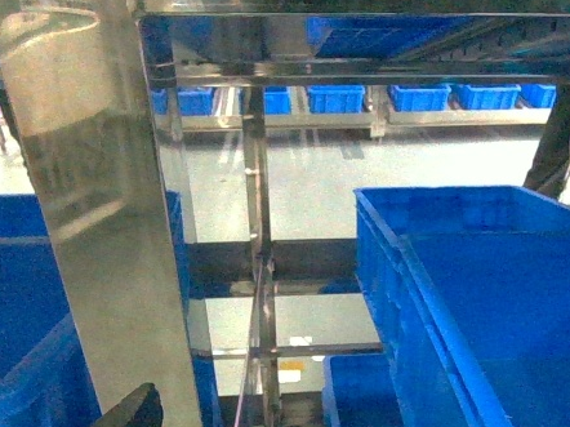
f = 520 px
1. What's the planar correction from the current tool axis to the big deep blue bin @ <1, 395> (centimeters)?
left by 19.4 centimeters, then down by 13.8 centimeters
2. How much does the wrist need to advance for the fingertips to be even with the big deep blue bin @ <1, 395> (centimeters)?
approximately 14.3 centimeters
